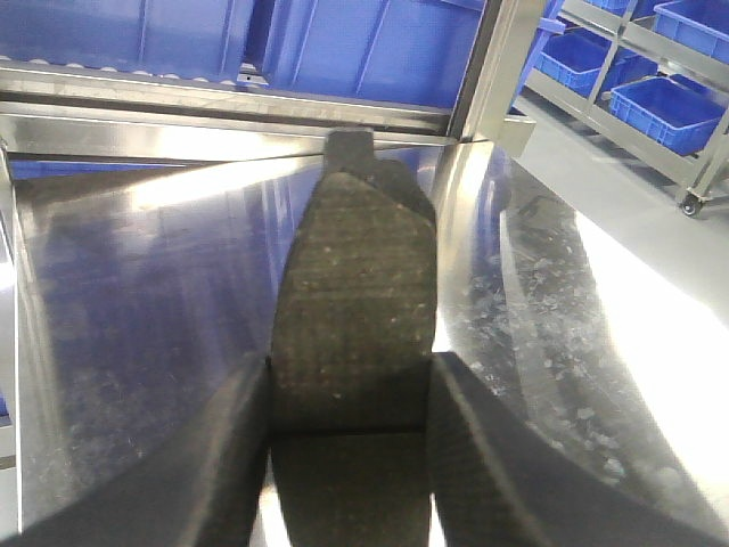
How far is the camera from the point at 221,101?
649 millimetres

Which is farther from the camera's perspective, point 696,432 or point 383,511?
point 696,432

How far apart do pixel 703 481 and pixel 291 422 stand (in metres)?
0.413

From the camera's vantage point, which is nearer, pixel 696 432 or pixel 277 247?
pixel 696 432

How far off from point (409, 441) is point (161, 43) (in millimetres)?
666

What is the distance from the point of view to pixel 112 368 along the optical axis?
1.288ft

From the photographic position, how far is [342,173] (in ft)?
0.347

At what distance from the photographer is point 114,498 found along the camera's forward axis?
66 mm

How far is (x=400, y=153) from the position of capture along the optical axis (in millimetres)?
742

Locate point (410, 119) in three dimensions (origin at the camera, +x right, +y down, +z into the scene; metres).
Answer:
(0.086, -0.184, 0.795)

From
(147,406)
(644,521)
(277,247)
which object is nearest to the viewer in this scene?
(644,521)

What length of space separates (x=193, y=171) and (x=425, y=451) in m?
0.556

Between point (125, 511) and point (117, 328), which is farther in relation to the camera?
point (117, 328)

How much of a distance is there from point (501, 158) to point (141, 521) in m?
0.769

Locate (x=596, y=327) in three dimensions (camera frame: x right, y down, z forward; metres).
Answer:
(0.226, 0.073, 0.519)

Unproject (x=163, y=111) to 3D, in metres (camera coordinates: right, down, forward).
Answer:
(-0.207, -0.153, 0.626)

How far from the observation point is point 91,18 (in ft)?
2.032

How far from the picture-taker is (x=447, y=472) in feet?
0.306

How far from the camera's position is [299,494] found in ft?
0.373

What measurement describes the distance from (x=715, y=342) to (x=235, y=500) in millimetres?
581

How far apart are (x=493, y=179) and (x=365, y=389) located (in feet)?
2.138

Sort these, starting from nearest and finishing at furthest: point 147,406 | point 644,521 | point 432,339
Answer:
point 644,521 → point 432,339 → point 147,406

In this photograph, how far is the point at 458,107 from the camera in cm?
78.7
